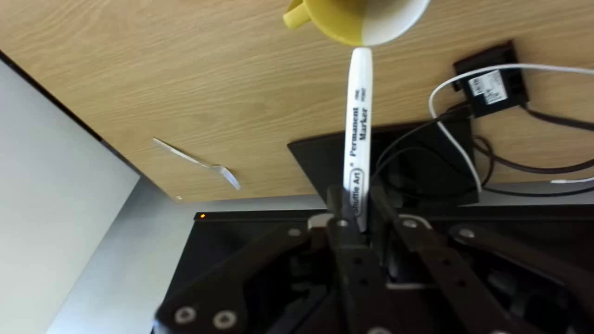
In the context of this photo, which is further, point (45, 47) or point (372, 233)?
point (45, 47)

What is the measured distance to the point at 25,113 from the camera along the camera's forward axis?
0.755 meters

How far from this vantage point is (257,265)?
101 mm

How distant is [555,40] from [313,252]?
1.303 feet

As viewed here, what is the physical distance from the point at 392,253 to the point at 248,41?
39.2 centimetres

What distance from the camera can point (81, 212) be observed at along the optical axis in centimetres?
86.0

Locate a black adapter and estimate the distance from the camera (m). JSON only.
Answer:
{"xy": [494, 86], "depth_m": 0.403}

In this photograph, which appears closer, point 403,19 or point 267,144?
point 403,19

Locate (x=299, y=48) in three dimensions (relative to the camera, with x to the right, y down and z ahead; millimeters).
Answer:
(1, -156, 444)

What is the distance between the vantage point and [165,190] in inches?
34.24

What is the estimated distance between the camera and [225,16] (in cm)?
42.9

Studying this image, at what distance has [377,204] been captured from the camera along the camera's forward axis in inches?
5.86

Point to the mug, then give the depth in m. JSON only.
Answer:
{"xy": [341, 21], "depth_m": 0.312}

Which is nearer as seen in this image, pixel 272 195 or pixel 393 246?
pixel 393 246

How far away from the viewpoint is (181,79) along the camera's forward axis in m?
0.538

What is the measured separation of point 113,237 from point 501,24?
112.5 cm

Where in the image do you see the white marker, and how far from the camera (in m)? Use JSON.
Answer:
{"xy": [357, 125], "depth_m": 0.162}

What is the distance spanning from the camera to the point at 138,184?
1179 millimetres

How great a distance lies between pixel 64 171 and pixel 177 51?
0.543m

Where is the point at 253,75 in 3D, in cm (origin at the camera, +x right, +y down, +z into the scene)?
(-6.6, -13.6, 49.8)
